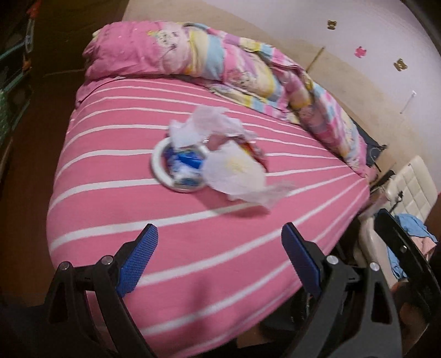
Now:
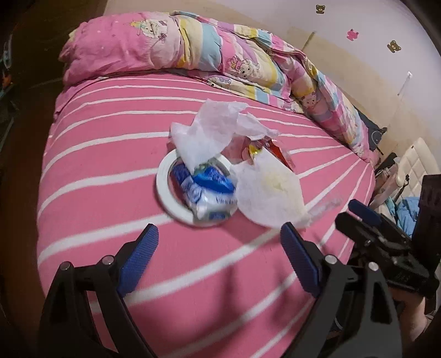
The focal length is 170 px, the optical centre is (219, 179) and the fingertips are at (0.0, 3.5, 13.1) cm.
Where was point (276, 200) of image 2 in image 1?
[236, 178]
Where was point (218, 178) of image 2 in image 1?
[196, 158]
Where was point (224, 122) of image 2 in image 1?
[207, 121]
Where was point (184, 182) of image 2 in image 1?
[170, 158]
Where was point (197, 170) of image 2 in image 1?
[182, 152]
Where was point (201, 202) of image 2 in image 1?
[179, 171]
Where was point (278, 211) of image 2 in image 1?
[237, 186]
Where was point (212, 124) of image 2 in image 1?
[198, 122]
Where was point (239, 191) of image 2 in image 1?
[206, 166]
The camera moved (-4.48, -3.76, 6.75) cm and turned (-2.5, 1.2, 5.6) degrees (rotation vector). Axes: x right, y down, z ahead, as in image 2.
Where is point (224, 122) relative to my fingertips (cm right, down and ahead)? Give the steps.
Match in image 1: (207, 121)
Lens distortion: small
Corrected for the turn = (207, 121) rotated by (2.5, -1.2, -5.6) degrees = (197, 114)
Shift in x = 197 - 224 = -27 px
Pixels from centre = 197 - 219 = -22 px
Depth = (focal length * move right - pixels from centre * move ahead) / shift = (170 * (-4.48) - (-22) * 6.75) / (-27) = (-761.6 - (-148.5)) / (-27) = -613.1 / (-27) = 22.7 cm
Right of the camera: about 0.7 cm
Down from the camera: about -8.0 cm
Offset = (right, down, depth) - fingertips = (0.7, -8.0, 22.7) - (0.0, 3.5, 13.1) = (0.7, -11.5, 9.6) cm
Between the fingers? no
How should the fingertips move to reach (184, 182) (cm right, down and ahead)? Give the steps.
Match in image 1: (170, 158)
Lens distortion: small
Corrected for the turn = (170, 158) rotated by (2.5, -1.2, -5.6) degrees = (164, 155)
Shift in y = 155 - 182 = -27 px
Pixels from centre = 155 - 179 = -24 px
Depth = (focal length * move down - pixels from centre * move ahead) / shift = (170 * (-3.76) - (-24) * 6.75) / (-27) = (-639.2 - (-162)) / (-27) = -477.2 / (-27) = 17.7 cm
Right of the camera = (x - centre x) * depth / focal length = (184 - 219) * 17.7 / 170 = -3.6 cm
Down from the camera = (y - centre y) * depth / focal length = (182 - 179) * 17.7 / 170 = 0.3 cm
Offset = (right, down, depth) - fingertips = (-3.6, 0.3, 17.7) - (0.0, 3.5, 13.1) = (-3.6, -3.2, 4.6) cm
Between the fingers? no
